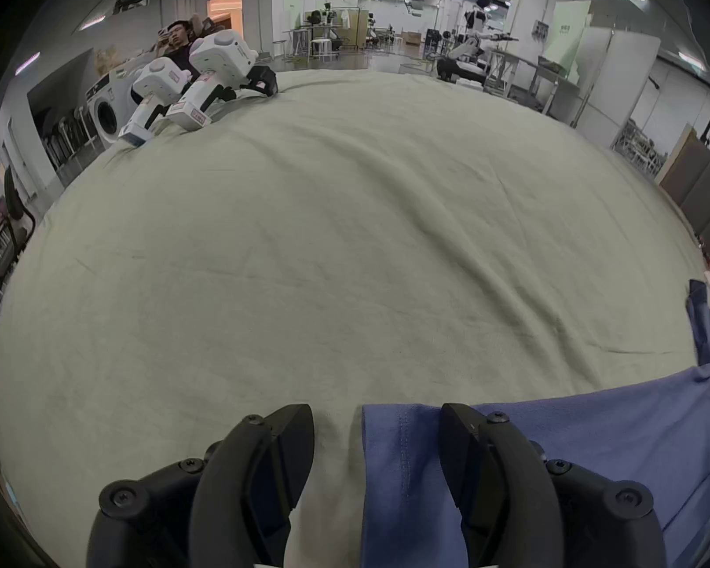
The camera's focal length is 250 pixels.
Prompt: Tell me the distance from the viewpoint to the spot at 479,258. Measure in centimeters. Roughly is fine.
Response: 16 cm

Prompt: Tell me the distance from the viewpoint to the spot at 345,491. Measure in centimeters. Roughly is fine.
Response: 9 cm

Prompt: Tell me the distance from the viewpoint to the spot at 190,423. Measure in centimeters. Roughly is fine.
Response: 10 cm

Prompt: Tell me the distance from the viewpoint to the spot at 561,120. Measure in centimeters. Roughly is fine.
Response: 210 cm

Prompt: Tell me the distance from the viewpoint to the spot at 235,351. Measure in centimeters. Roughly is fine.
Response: 12 cm

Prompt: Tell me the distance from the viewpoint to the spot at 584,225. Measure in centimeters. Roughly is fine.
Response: 20 cm

